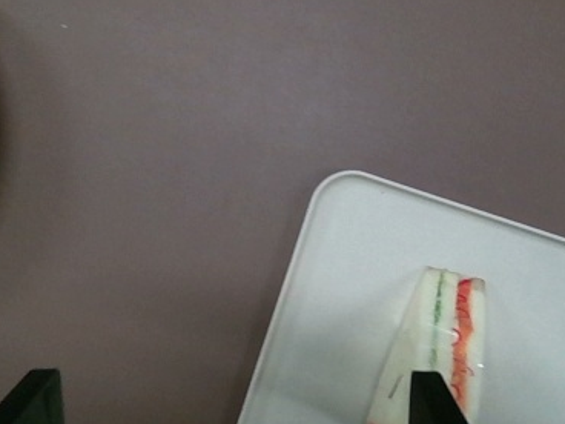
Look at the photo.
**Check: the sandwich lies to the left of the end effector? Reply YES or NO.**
NO

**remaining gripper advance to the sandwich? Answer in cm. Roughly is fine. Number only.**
26

